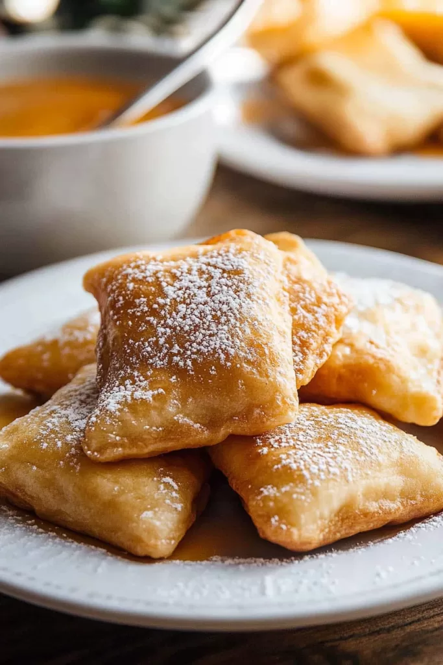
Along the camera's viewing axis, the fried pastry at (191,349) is 39.2 cm out.
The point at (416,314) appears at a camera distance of 45.9 cm.
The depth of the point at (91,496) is 37.7 cm.
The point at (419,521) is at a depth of 38.6 cm.
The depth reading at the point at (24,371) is 45.2 cm.
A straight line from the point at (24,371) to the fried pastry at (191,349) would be 9.0 cm long.
